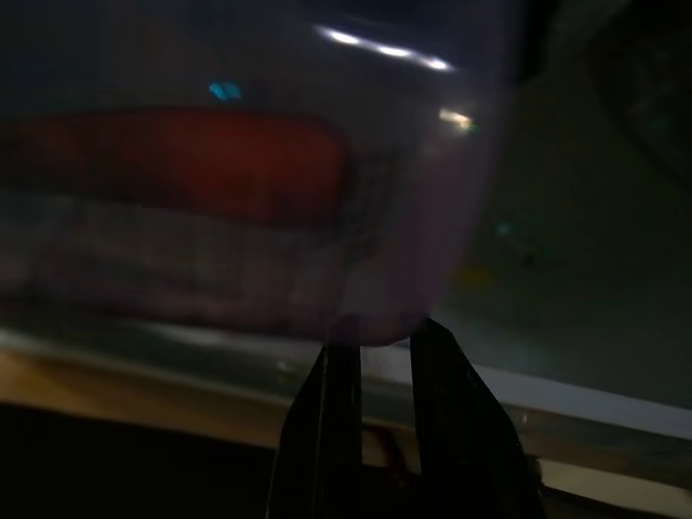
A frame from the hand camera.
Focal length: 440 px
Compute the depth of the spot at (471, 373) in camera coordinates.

The depth is 83 millimetres.

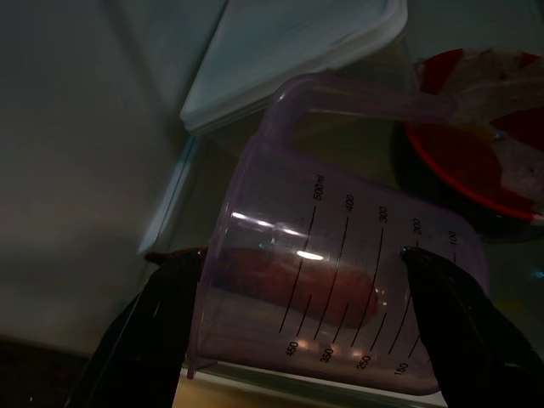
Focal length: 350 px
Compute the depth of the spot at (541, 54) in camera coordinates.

The depth is 219 millimetres.

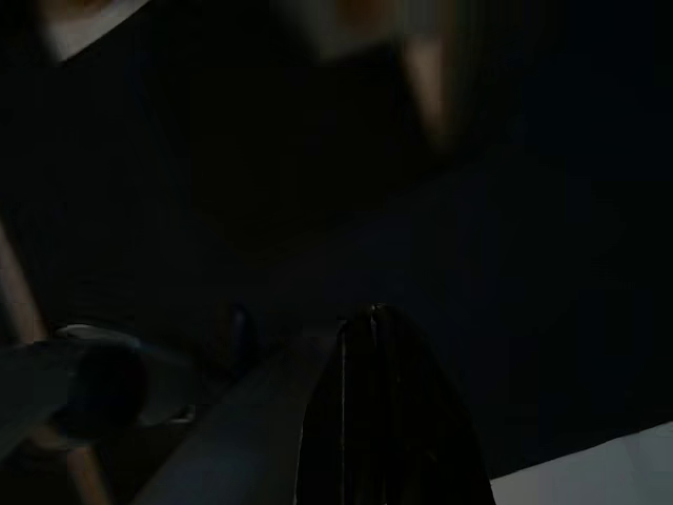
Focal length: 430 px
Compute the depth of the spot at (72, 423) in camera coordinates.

The depth is 321 millimetres.

